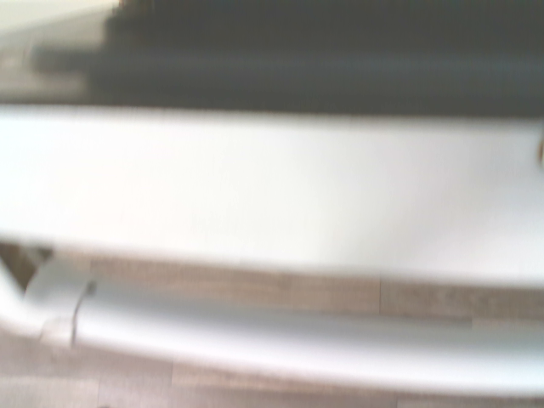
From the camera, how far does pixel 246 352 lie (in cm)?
21.0

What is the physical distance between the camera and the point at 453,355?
21.3 centimetres

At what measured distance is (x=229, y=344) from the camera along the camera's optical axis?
210 millimetres

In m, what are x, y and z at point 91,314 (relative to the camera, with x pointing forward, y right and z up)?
(0.208, -0.073, -0.046)

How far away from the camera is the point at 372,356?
20.9 centimetres

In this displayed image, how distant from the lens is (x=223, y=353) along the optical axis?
0.690ft

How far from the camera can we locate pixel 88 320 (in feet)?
0.68

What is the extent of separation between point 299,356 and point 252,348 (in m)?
0.02

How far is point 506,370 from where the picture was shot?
0.21 meters

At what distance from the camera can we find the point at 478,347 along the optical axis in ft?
0.70

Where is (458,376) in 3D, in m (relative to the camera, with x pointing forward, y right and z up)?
(0.211, 0.075, -0.072)

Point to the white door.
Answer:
(272,188)

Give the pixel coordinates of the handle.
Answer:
(256, 335)
